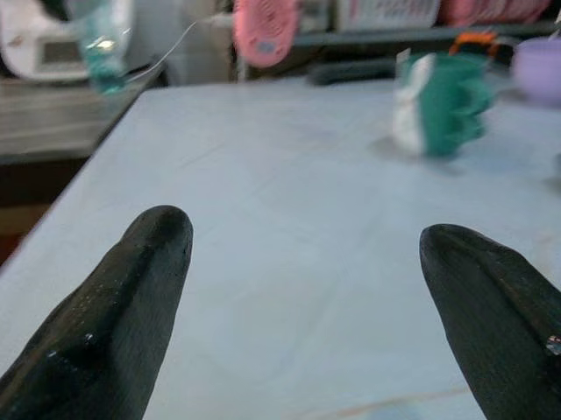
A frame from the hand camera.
**Question:** How do the mug at (442,104) and pixel (514,406) compare, which is closer to the camera?
**Answer:** pixel (514,406)

**Question:** How do pixel (22,283) and pixel (408,143) compare, which is closer to the camera?
**Answer:** pixel (22,283)

**Question:** How do pixel (485,403) and pixel (234,83) compare, which is closer to the camera?
**Answer:** pixel (485,403)

**Question:** How do pixel (323,300) and pixel (475,130) compare, which is closer to the camera?
**Answer:** pixel (323,300)

